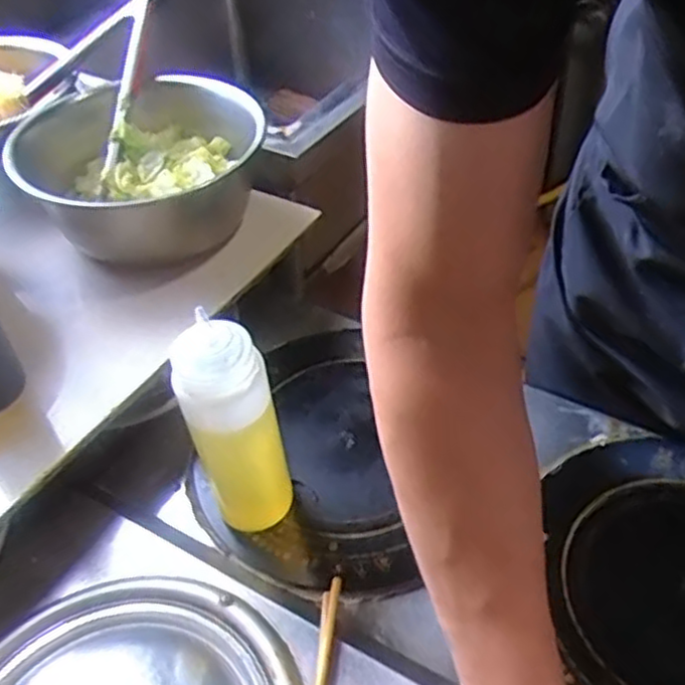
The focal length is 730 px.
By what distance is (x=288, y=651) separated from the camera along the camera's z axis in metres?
0.522

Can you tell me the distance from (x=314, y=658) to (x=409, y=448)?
247mm

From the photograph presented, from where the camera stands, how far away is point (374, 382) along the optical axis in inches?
14.24

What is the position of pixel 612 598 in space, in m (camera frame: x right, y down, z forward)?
(0.212, 0.201, 0.567)

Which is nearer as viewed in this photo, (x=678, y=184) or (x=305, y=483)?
(x=678, y=184)

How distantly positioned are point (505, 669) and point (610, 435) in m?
0.349

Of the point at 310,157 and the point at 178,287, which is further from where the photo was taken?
the point at 310,157

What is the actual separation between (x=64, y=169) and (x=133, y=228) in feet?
0.548

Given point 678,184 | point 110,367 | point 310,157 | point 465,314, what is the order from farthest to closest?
point 310,157 → point 110,367 → point 678,184 → point 465,314

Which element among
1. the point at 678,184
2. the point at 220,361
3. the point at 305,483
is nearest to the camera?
the point at 678,184

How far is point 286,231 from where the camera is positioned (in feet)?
2.560

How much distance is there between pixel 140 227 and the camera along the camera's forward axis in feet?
2.221

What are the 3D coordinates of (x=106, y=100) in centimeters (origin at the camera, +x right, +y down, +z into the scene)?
(-26.2, -26.9, 81.9)

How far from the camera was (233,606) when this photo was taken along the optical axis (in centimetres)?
54.7

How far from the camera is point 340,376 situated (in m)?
0.726

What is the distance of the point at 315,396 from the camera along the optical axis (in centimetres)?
71.3

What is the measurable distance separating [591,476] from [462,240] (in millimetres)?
383

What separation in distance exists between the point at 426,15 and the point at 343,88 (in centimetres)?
74.1

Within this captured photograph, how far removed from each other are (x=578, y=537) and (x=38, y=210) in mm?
574

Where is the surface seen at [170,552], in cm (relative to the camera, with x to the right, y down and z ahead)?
(-14.0, 17.1, 59.9)

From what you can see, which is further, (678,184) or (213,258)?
(213,258)

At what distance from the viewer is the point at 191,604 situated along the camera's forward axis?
554mm

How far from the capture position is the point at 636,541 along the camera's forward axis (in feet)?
1.979
